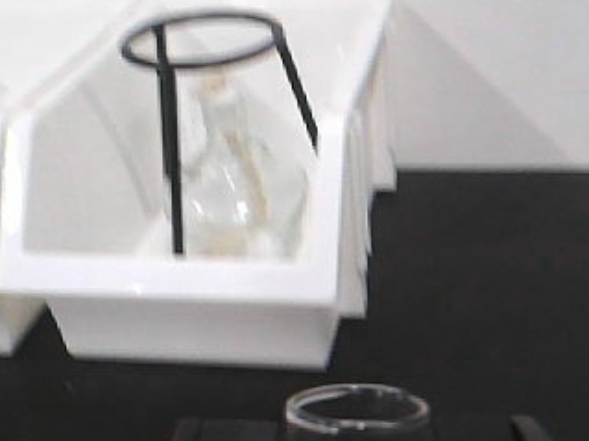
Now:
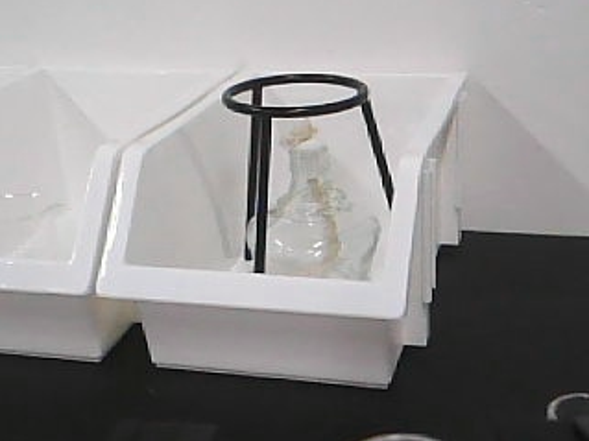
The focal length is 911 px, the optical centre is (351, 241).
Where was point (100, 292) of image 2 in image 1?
[0, 286]
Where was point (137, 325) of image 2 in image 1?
[48, 312]
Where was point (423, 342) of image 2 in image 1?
[361, 312]
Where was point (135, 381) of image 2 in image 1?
[51, 375]
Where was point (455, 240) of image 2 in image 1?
[390, 184]
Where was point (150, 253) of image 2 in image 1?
[54, 234]
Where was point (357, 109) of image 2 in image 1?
[272, 52]
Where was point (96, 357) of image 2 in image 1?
[6, 350]
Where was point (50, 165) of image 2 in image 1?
out of view
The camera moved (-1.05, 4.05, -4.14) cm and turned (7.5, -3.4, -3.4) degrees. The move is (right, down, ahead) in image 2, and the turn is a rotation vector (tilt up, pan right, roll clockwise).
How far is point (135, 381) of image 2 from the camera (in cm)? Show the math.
Match in image 1: (51, 375)
Lens distortion: small
Without the rotation = (51, 375) rotated by (-7.5, 3.4, 3.4) degrees = (92, 479)
Shift in y = 479 - 381 = 98 px
Pixels from centre = 479 - 241 = 238 px
Depth = (focal length * move down - pixels from centre * move ahead) / shift = (911 * 4.05 - 238 * (-4.14)) / 98 = (3689.55 - (-985.32)) / 98 = 4674.87 / 98 = 47.7 cm
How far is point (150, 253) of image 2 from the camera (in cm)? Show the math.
Match in image 1: (54, 234)
Lens distortion: small
Without the rotation = (54, 234) rotated by (-7.5, 3.4, 3.4) degrees = (109, 337)
Shift in y = 337 - 253 = 84 px
Pixels from centre = 337 - 241 = 96 px
Depth = (focal length * move down - pixels from centre * move ahead) / shift = (911 * 4.05 - 96 * (-4.14)) / 84 = (3689.55 - (-397.44)) / 84 = 4086.99 / 84 = 48.7 cm
